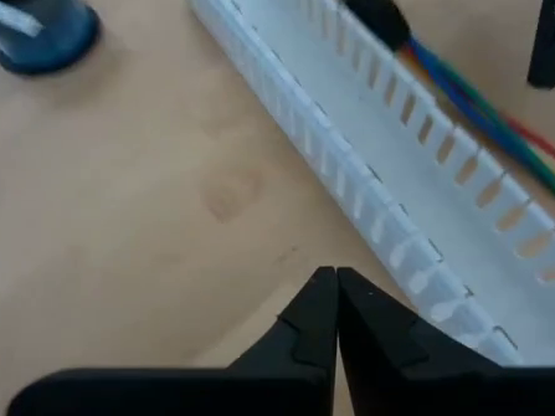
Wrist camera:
the surface at (103, 68) observed depth ... 255 millimetres
the surface at (129, 140) z distance from camera ... 231 millimetres
the surface at (24, 55) camera range ... 240 millimetres
farther object (the surface at (137, 19) | the surface at (515, 117)) ... the surface at (137, 19)
Distance (the surface at (515, 117), the surface at (103, 68)) ... 248 millimetres
the surface at (348, 126) camera depth ... 225 millimetres
the surface at (534, 299) z-depth ... 181 millimetres
